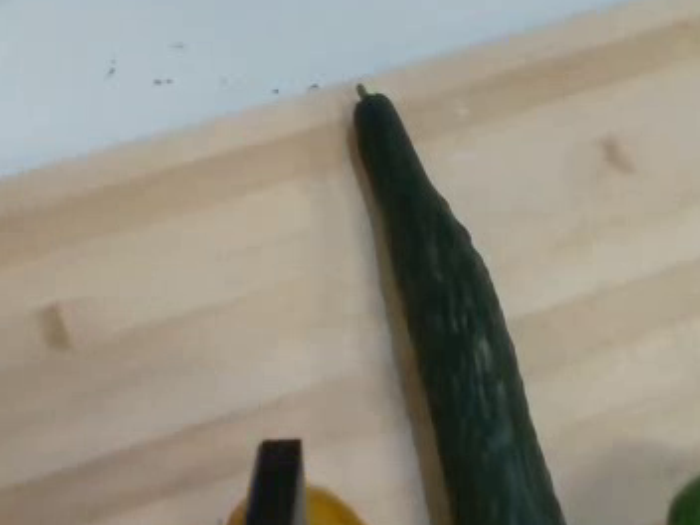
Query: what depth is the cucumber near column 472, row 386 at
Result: About 0.422 m
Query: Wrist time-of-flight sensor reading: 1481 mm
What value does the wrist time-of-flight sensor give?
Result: The wrist time-of-flight sensor reads 1481 mm.
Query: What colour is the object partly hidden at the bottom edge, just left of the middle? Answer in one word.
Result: Yellow
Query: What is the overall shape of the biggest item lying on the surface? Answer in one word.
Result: Cylindrical
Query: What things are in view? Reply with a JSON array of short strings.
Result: ["cucumber", "wooden surface", "black gripper finger", "partly visible object at the bottom edge", "partly visible object at the bottom right corner"]
